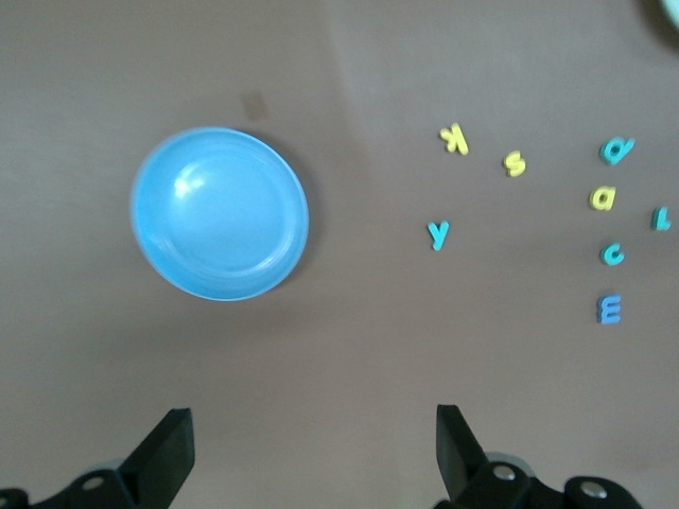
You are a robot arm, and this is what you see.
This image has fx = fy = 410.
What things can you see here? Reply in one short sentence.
I can see a round blue dish, several small yellow and blue letters, part of a light blue object in a corner, and black gripper parts.
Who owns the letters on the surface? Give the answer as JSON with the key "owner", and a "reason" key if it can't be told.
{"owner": null, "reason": "The photo doesn't show who owns the letters."}
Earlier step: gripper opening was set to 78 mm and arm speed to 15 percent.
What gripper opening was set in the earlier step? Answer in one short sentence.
The gripper opening was set to 78 mm.
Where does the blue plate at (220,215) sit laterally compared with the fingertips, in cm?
Left 13.5 centimetres.
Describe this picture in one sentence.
A round blue dish and some scattered yellow and blue letters lie on a plain grey-brown surface, with black gripper parts at the bottom edge.
